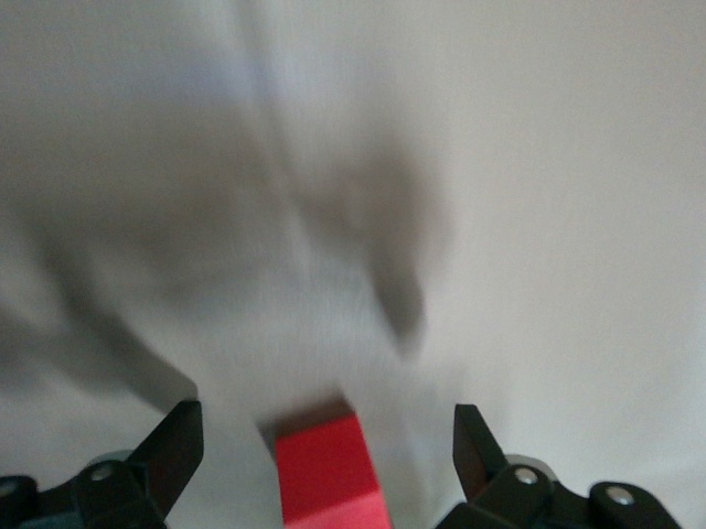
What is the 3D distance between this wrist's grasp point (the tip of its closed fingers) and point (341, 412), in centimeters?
1.1

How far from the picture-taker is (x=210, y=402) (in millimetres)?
152

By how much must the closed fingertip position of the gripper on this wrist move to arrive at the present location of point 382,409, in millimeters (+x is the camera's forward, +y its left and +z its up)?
(15, -21, 3)

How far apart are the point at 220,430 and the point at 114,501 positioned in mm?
67

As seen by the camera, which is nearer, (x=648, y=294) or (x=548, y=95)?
(x=548, y=95)

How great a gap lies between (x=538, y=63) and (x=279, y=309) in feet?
0.353

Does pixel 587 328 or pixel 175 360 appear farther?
pixel 587 328

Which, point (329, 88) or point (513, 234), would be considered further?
point (513, 234)

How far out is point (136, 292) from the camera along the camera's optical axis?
12.4 cm

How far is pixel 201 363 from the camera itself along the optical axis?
14.2cm

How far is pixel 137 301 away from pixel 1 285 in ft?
0.106

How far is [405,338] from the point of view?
163 mm

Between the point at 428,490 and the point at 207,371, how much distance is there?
0.142m

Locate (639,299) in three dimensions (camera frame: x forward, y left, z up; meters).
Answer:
(0.190, -0.127, -0.013)

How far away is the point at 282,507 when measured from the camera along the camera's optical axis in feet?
0.468

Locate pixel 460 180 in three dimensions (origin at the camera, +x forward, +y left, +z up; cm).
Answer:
(13.5, -3.3, 2.8)

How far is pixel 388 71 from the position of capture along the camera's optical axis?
0.368ft

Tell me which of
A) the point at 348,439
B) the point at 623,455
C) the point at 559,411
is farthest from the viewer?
the point at 623,455

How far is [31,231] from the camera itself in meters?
0.108

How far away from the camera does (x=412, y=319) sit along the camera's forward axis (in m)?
0.159

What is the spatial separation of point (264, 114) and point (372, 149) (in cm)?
3.1

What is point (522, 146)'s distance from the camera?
0.443 ft

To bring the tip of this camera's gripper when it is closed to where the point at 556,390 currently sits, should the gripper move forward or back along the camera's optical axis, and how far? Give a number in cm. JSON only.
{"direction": "forward", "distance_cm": 4.4}

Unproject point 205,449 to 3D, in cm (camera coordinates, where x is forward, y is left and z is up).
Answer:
(16.3, 5.8, -6.9)

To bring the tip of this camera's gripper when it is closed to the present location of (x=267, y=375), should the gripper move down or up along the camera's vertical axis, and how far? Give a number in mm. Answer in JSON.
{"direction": "up", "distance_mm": 24}

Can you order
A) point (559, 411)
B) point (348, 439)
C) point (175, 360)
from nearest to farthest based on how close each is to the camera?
point (175, 360) < point (348, 439) < point (559, 411)

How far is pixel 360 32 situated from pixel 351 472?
0.451 feet
